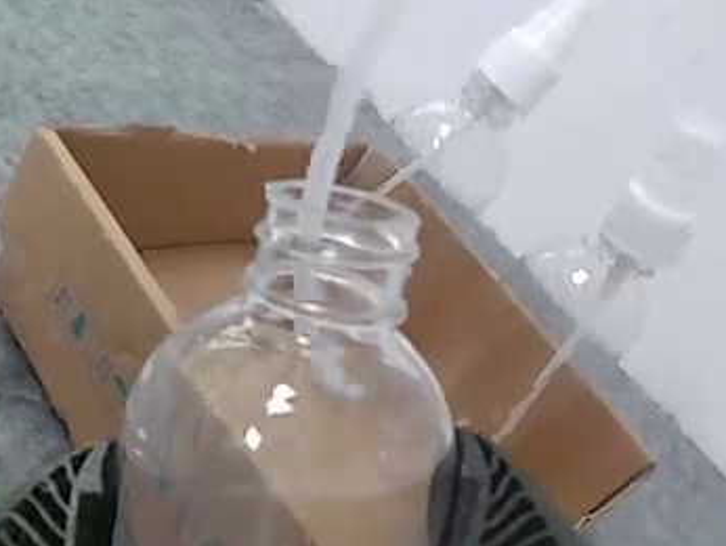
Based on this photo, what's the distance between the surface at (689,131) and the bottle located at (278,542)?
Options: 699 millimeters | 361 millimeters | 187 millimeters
187 millimeters
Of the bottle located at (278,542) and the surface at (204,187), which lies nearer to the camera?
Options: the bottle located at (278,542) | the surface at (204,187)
the bottle located at (278,542)
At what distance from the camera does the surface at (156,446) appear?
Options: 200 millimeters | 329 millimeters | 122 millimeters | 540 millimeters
122 millimeters
